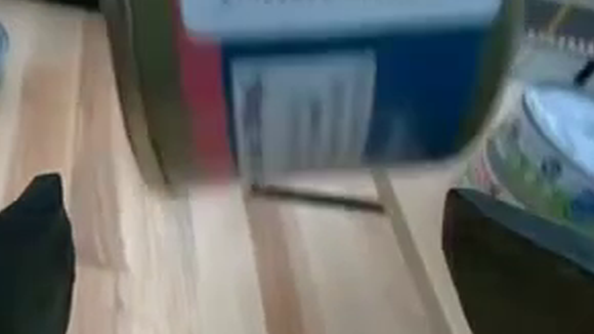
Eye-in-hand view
Input: Compute the depth of the spot at pixel [23, 175] in camera coordinates.
a) 44.3 centimeters
b) 97.0 centimeters
c) 9.2 centimeters
d) 20.2 centimeters
Output: a) 44.3 centimeters
Input: Is the spot at pixel [168, 285] set back farther from the camera than the spot at pixel [541, 115]?
a) Yes
b) No
Output: a) Yes
Input: Which one is deeper in the image, the spot at pixel [382, 242] or the spot at pixel [257, 324]?
a) the spot at pixel [257, 324]
b) the spot at pixel [382, 242]
Output: b) the spot at pixel [382, 242]
Input: How much depth separates the spot at pixel [414, 95] from the spot at pixel [158, 271]?
a) 35.0 centimeters
b) 8.1 centimeters
c) 3.9 centimeters
d) 16.9 centimeters
Output: a) 35.0 centimeters
Input: Checking: how far is the spot at pixel [168, 285] from the spot at pixel [23, 175]?
a) 37.9 centimeters
b) 7.4 centimeters
c) 12.8 centimeters
d) 22.0 centimeters
Output: c) 12.8 centimeters
Input: how far the spot at pixel [257, 324] from the spot at pixel [414, 95]
a) 17.4 centimeters
b) 8.0 centimeters
c) 37.5 centimeters
d) 3.7 centimeters
Output: c) 37.5 centimeters
Input: Tell me how far it is between the spot at pixel [541, 115] and the spot at pixel [158, 271].
a) 5.8 centimeters
b) 12.0 centimeters
c) 25.1 centimeters
Output: c) 25.1 centimeters
